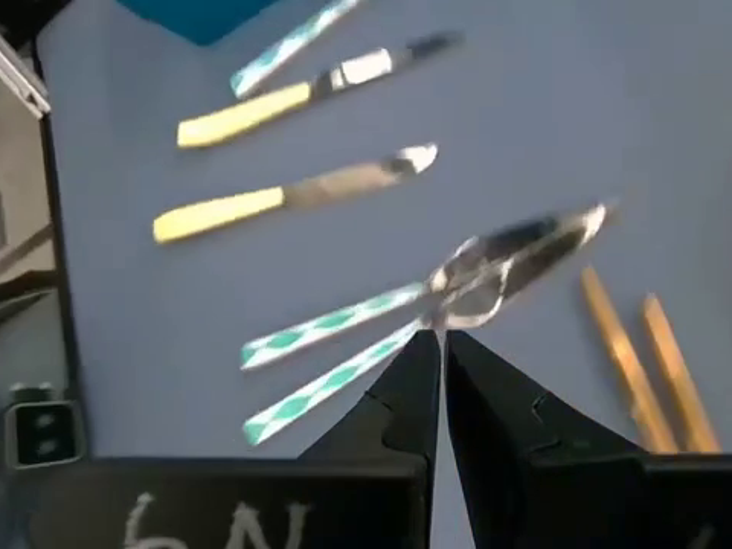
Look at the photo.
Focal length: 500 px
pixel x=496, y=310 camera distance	25 centimeters
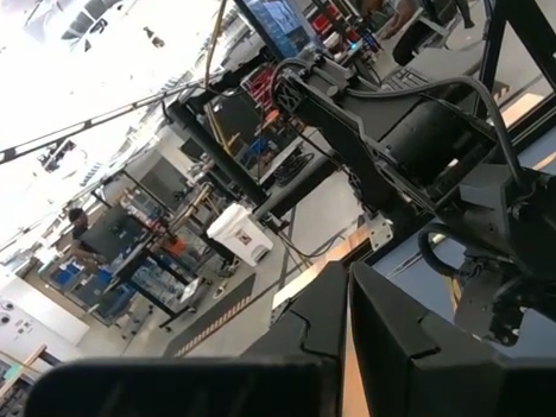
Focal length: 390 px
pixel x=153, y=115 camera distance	522 centimeters
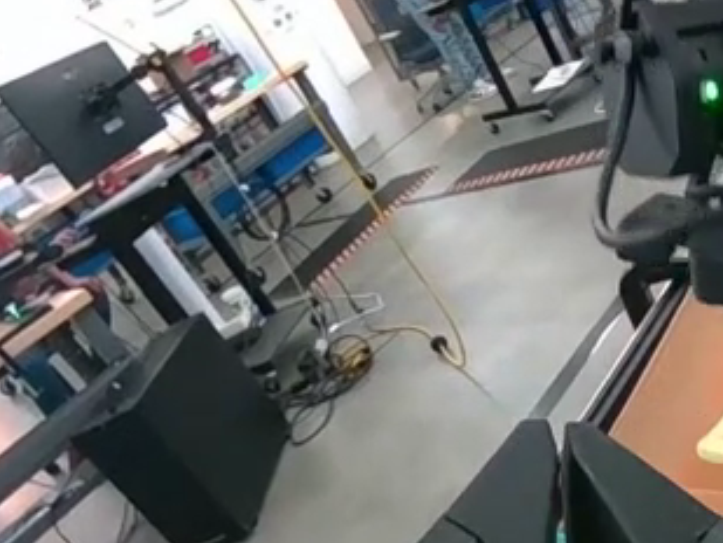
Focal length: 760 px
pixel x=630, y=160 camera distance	34 centimeters
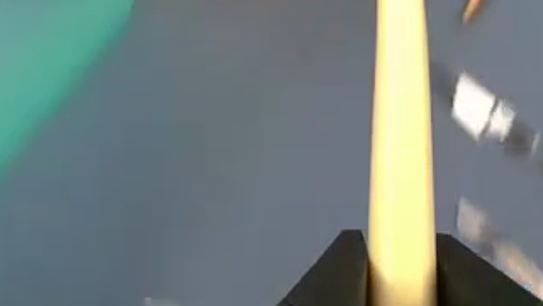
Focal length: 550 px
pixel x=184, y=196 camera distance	28 centimeters
